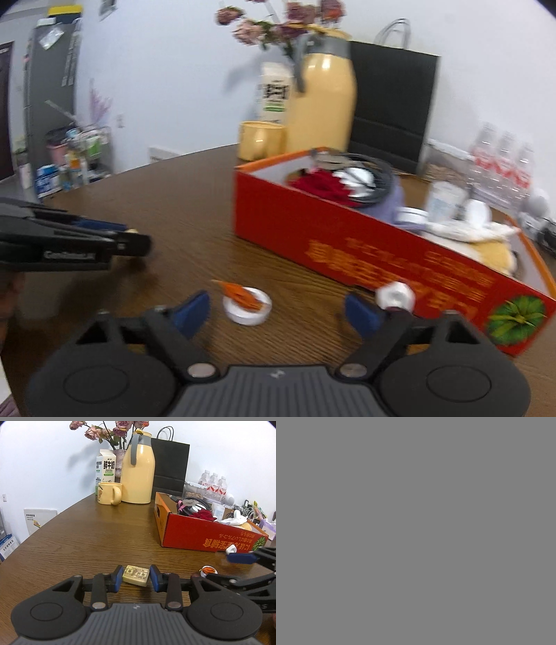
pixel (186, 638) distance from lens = 0.04 m
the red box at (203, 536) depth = 0.23 m
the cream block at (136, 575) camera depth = 0.15 m
